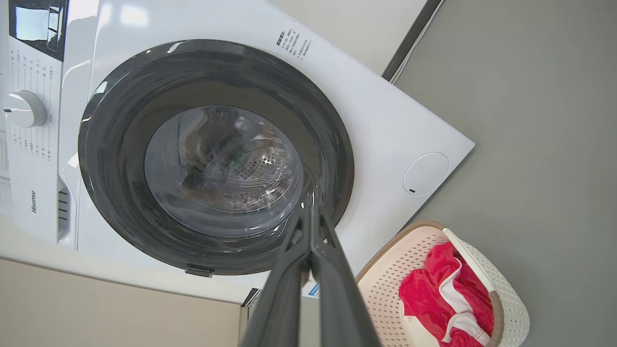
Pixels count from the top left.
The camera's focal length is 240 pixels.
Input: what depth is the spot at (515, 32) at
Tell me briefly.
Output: Roughly 56.9cm.
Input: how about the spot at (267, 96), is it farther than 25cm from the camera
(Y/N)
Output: Y
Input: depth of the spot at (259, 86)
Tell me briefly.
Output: Depth: 39.5cm.
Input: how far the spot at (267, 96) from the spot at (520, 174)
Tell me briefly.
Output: It comes to 50.6cm.
